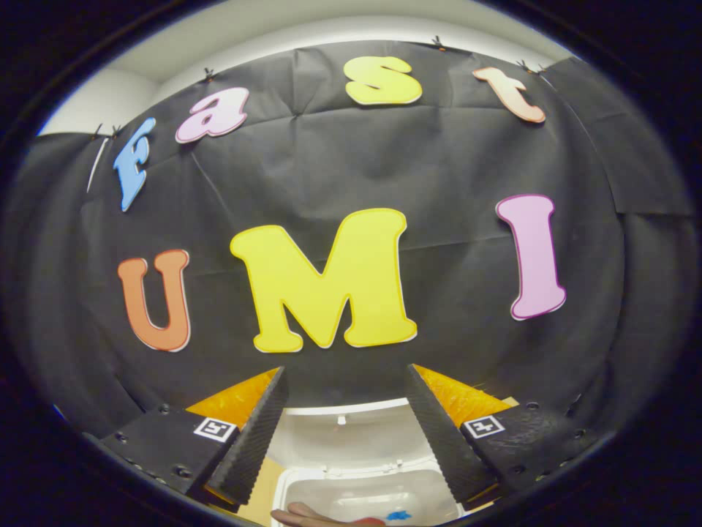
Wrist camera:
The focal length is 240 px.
[request] Could you estimate how far the surface at <370, 137> is from the camera?
[reply] 16.6 inches
[request] how far away is the surface at <159, 181> from the camera in this shot
[reply] 16.9 inches
[request] Checking: how far is the surface at <517, 389> from my camera right now?
[reply] 16.5 inches
[request] For this image, is the surface at <250, 271> less than 32 inches away from the camera?
[reply] Yes
[request] Say the depth of the surface at <435, 338>.
[reply] 16.6 inches
[request] How far is the surface at <174, 361> from where the picture was taken?
[reply] 16.8 inches
